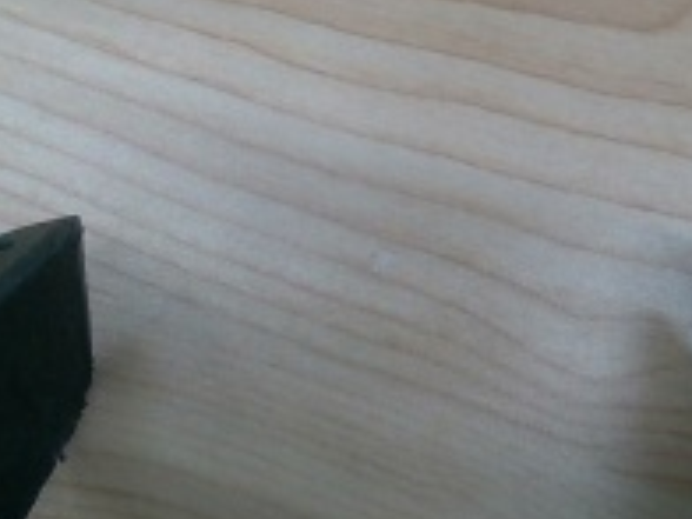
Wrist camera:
How far is point x=79, y=312 from point x=580, y=79 (centimeters)?

8.6

Give the depth of point x=669, y=174 relative to the camera. Measure in centimeters.

11.7

is point x=79, y=312 nearer to camera compared to point x=231, y=75
Write 1 for yes and 0 for no.

1

Find the distance between point x=361, y=160 and the camera. Measure in centimeters.

11.8

How far away from the viewer does point x=580, y=79 sit (centimeters)?

12.5

If I'm looking through this camera, how far away is point x=390, y=178 (centimeters)?

11.6

How far away does point x=513, y=164 sit from the point where this was shot (centimeters)?

11.8

